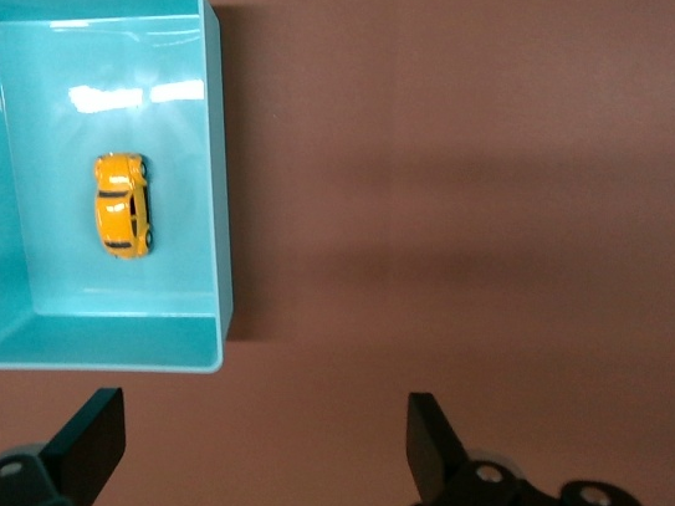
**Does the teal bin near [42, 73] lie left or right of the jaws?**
Looks like left.

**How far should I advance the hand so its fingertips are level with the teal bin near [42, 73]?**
32.0 centimetres forward.

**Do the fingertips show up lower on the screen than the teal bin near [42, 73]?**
Yes.

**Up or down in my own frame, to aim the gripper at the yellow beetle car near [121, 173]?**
It's up in the gripper's frame.

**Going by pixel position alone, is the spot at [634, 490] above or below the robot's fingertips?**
The spot at [634, 490] appears below the robot's fingertips in the photo.

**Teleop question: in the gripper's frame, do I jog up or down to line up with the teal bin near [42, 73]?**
Move up.

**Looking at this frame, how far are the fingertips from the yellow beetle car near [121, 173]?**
That's about 36.0 centimetres.

